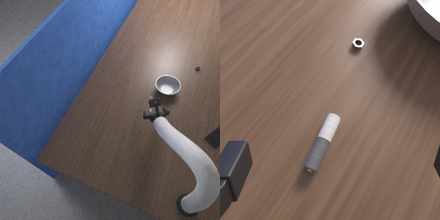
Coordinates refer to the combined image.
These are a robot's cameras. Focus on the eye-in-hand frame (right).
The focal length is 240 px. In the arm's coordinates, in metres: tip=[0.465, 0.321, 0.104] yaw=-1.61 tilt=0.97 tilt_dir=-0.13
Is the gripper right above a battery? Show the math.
Battery: at (321, 143)
Spot straight below the gripper: (328, 174)
Gap right in the image ≈ -0.007 m
Gap up in the image ≈ 0.020 m
Image right, in the arm's axes = (cos(yaw), sin(yaw)) = (cos(-1.61), sin(-1.61)) = (-0.039, -0.999)
Image up, in the arm's axes = (-sin(yaw), cos(yaw)) = (0.999, -0.039)
Move = gap right · image right + gap up · image up = -0.007 · (-0.039, -0.999) + 0.020 · (0.999, -0.039) = (0.020, 0.006) m
Goal = tip + move = (0.465, 0.321) + (0.020, 0.006) = (0.485, 0.327) m
Distance to move = √(0.020² + 0.006²) = 0.021 m
Lined up (within 0.02 m)? 0.021 ≥ 0.02, so no
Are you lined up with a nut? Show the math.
Nut: at (359, 42)
Spot straight below the gripper: (328, 174)
Gap right in the image ≈ 0.025 m
Gap up in the image ≈ 0.121 m
Image right, in the arm's axes = (cos(yaw), sin(yaw)) = (cos(-1.61), sin(-1.61)) = (-0.039, -0.999)
Image up, in the arm's axes = (-sin(yaw), cos(yaw)) = (0.999, -0.039)
Move = gap right · image right + gap up · image up = 0.025 · (-0.039, -0.999) + 0.121 · (0.999, -0.039) = (0.120, -0.030) m
Goal = tip + move = (0.465, 0.321) + (0.120, -0.030) = (0.585, 0.291) m
Distance to move = √(0.120² + (-0.030)²) = 0.124 m
Lined up (within 0.02 m)? 0.124 ≥ 0.02, so no
